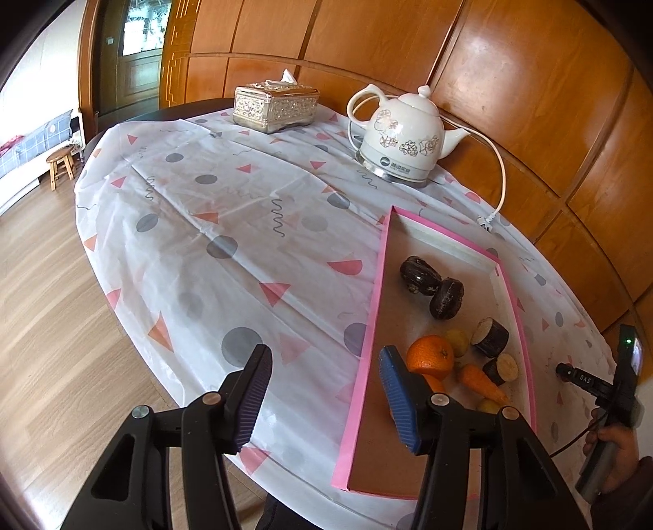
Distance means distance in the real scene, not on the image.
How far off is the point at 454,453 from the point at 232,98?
2.926 ft

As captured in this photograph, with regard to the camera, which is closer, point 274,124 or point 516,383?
point 516,383

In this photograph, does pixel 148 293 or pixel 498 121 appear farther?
pixel 498 121

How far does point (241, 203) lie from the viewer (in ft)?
0.893

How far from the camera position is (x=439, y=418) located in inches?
2.59

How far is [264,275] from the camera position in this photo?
21.3cm

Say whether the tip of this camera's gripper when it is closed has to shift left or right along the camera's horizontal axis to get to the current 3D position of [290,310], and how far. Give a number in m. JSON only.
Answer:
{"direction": "left", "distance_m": 0.027}

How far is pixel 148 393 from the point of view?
532 millimetres

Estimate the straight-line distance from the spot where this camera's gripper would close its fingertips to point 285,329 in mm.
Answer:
64

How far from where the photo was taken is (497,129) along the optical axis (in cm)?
35.5

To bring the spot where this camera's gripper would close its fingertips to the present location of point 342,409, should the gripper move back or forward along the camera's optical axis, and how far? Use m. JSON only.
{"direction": "forward", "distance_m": 0.030}

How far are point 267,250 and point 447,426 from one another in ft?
0.691

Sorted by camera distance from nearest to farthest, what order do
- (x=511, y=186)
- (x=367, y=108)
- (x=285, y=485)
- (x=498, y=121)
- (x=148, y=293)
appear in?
(x=285, y=485) < (x=148, y=293) < (x=498, y=121) < (x=511, y=186) < (x=367, y=108)

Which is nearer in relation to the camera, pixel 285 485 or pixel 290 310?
pixel 285 485

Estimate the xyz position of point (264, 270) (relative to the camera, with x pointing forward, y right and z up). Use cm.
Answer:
(21.7, -5.3, 1.2)

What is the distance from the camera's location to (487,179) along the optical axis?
432mm

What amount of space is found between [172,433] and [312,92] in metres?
0.620

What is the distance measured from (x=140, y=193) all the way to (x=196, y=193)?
3.19 inches

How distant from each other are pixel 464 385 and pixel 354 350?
0.364ft

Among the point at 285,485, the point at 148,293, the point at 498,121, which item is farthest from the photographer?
the point at 498,121

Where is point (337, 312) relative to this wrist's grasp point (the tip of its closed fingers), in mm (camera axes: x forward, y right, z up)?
(79, 11, 10)

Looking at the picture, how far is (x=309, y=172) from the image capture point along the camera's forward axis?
1.121 ft

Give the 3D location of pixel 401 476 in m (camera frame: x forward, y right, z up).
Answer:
(0.132, 0.054, -0.136)

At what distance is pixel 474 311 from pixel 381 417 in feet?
0.586

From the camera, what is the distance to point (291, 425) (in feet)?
0.490

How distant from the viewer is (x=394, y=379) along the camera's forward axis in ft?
0.307

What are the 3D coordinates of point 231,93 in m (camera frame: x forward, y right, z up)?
(0.705, -0.355, 0.726)
